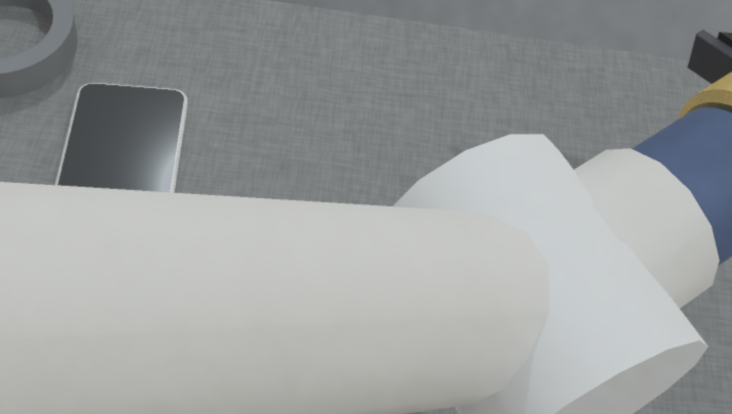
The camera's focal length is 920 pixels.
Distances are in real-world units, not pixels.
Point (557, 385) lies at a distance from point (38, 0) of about 50 cm.
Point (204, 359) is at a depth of 24 cm.
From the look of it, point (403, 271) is 29 cm from the camera.
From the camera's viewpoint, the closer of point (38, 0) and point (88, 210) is point (88, 210).
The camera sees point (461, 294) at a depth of 31 cm.
